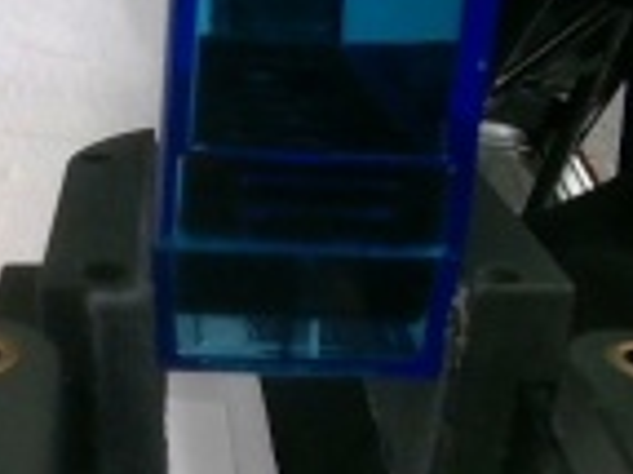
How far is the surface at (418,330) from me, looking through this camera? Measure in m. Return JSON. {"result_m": 0.094}
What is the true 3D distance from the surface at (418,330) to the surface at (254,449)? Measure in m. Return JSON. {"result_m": 0.167}
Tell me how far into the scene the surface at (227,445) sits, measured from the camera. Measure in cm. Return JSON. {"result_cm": 24.9}
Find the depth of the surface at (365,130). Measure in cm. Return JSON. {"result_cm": 9.1}
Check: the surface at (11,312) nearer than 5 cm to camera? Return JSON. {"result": false}
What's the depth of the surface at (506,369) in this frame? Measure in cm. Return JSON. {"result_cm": 9.1}
